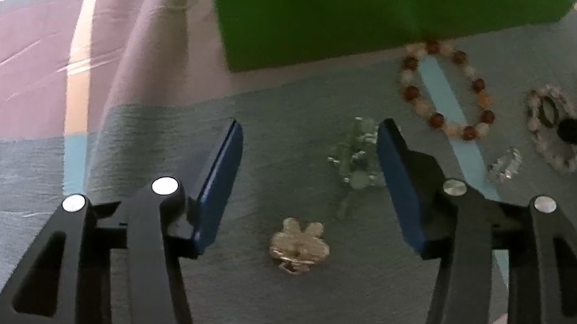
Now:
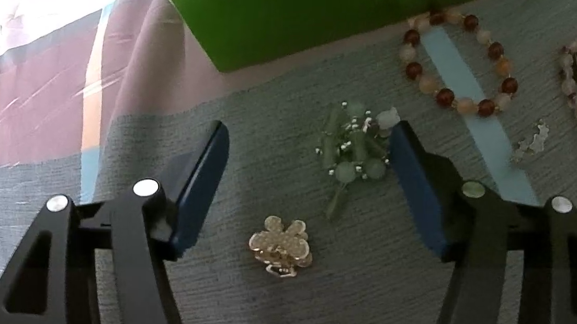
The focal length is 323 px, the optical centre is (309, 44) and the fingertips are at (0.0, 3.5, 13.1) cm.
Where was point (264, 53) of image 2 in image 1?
[275, 58]
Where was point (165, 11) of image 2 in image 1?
out of view
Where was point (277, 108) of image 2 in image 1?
[289, 114]
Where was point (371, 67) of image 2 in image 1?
[375, 86]
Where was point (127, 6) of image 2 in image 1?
out of view
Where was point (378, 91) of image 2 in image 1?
[381, 108]
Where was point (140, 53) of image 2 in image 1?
[141, 37]
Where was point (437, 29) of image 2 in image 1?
[431, 58]
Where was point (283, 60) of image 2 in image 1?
[293, 68]
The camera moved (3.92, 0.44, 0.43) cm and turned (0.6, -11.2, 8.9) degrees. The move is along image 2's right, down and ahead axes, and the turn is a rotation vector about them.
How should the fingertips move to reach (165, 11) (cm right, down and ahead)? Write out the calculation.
In image 1: out of view, so can't triangulate
Depth by eye: about 18.3 cm
Right of the camera: about -8.8 cm
Down from the camera: about -2.0 cm
Offset = (right, down, depth) - fingertips = (-8.8, -2.0, 18.3) - (0.0, 3.5, 13.1) = (-8.8, -5.5, 5.2) cm
Between the fingers? no
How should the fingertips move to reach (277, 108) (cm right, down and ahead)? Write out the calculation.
In image 1: (289, 114)
Lens distortion: small
Without the rotation = (289, 114) rotated by (-0.6, 11.2, -8.9) degrees = (364, 116)
Shift in x = 364 - 277 = 87 px
Pixels from centre = 364 - 309 = 55 px
Depth = (focal length * move right - pixels from centre * move ahead) / shift = (323 * 3.92 - 55 * 0.43) / 87 = (1266.16 - 23.65) / 87 = 1242.51 / 87 = 14.3 cm
Right of the camera = (x - centre x) * depth / focal length = (277 - 309) * 14.3 / 323 = -1.4 cm
Down from the camera = (y - centre y) * depth / focal length = (108 - 44) * 14.3 / 323 = 2.8 cm
Offset = (right, down, depth) - fingertips = (-1.4, 2.8, 14.3) - (0.0, 3.5, 13.1) = (-1.4, -0.7, 1.2) cm
Between the fingers? maybe
